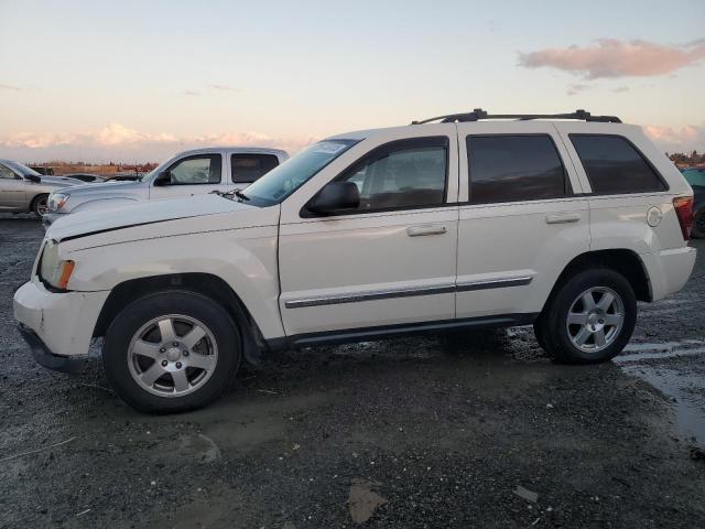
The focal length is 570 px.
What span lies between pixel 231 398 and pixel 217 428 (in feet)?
1.51

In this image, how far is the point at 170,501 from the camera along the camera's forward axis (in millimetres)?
2797

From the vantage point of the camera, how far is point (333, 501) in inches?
109

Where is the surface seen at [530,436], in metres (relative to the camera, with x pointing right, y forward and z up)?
(1.07, 3.44, -1.03)

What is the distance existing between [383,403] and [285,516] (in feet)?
4.47

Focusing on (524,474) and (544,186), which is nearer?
(524,474)

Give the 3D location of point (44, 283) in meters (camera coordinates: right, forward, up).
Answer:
(-2.02, 3.76, -0.13)

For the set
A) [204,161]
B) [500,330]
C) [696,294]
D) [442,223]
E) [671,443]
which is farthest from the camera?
[204,161]

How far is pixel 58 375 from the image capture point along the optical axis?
4.44 meters

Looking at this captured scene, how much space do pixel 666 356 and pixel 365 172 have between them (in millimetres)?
3092

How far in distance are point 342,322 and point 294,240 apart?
67cm

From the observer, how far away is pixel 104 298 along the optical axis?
11.7 ft

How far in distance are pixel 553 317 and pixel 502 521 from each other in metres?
2.24

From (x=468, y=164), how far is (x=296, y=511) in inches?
107

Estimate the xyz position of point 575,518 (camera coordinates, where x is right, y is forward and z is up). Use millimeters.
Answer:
(1034, 2654, -1177)

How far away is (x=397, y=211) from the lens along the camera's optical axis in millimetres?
4035

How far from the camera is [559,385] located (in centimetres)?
427

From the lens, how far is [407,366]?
4652 millimetres

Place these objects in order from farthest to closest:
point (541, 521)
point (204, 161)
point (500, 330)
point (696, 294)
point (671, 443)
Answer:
point (204, 161) > point (696, 294) > point (500, 330) > point (671, 443) > point (541, 521)

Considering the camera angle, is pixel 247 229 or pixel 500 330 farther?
pixel 500 330

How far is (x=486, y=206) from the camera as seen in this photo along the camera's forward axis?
166 inches

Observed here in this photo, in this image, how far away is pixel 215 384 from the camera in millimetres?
3771

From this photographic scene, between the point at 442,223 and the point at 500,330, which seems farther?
the point at 500,330
